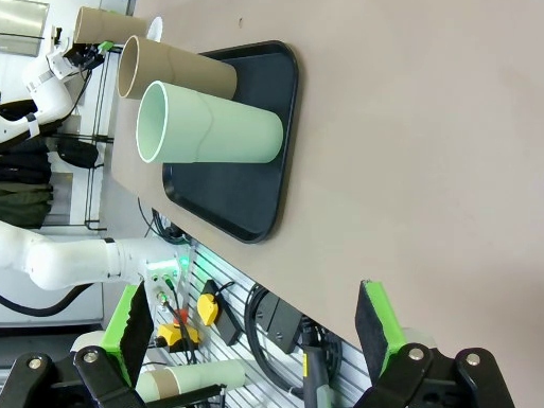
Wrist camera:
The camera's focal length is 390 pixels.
true distance the mint cup at pixel (186, 125) to the tray at pixel (235, 196) - 191mm
farther of the mint cup at pixel (186, 125) and the tan cup at pixel (146, 61) - The tan cup
the mint cup at pixel (186, 125) estimated length - 172mm
the mint cup at pixel (186, 125) width, estimated - 72mm
the tray depth from viewpoint - 545mm
